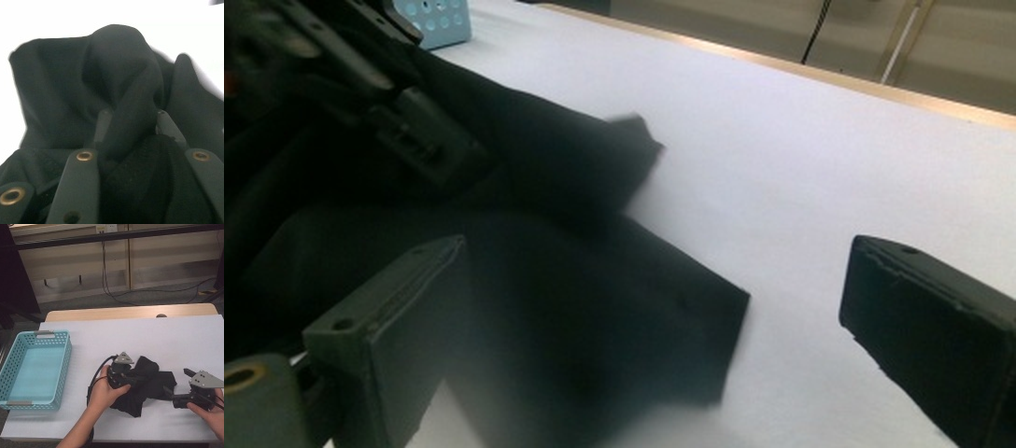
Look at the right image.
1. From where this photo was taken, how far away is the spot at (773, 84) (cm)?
34.7 centimeters
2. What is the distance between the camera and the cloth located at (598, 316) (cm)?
14.6 centimeters
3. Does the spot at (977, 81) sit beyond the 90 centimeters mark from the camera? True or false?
True
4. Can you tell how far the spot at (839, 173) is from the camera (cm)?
24.5 centimeters
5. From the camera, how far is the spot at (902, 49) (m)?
1.161 meters
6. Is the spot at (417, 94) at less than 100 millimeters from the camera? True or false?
False
